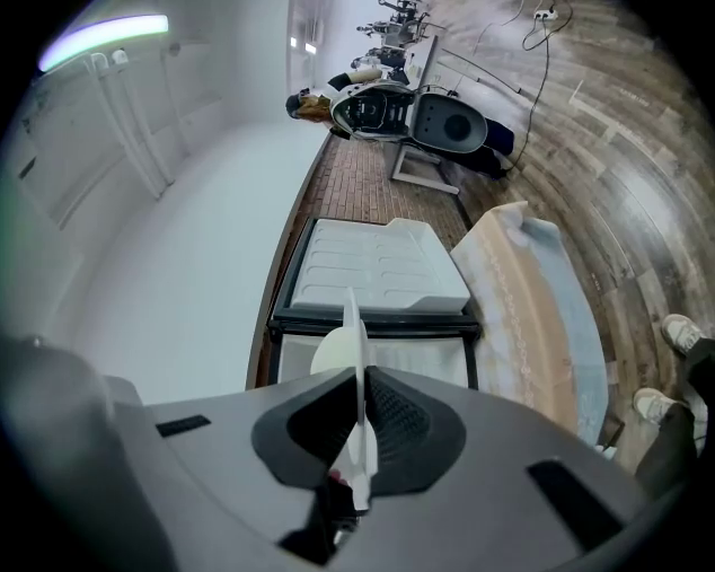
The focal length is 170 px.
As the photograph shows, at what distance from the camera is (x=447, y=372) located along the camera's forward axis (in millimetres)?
379

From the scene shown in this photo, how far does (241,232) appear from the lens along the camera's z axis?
0.79 m

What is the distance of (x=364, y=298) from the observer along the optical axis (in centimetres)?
37.7

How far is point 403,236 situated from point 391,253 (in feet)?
0.35

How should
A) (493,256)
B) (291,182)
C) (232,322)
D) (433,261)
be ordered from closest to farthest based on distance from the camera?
1. (493,256)
2. (433,261)
3. (232,322)
4. (291,182)

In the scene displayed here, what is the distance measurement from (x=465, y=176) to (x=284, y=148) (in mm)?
1796

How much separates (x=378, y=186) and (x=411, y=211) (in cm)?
38.0

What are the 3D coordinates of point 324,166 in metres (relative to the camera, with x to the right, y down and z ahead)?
(-0.316, -1.126, 1.398)

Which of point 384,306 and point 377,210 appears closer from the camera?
point 384,306

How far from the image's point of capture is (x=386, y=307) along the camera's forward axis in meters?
0.35

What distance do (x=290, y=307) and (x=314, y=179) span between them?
1.35 meters

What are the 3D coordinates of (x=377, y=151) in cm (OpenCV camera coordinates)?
(23.5, -163.5, 175.0)

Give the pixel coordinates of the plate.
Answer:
(351, 335)

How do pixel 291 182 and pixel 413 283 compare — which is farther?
pixel 291 182

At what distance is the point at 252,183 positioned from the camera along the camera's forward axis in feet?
3.23

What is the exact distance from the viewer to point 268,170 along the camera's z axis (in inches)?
41.99

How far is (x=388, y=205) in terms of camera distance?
1.26m

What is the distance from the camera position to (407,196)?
54.16 inches
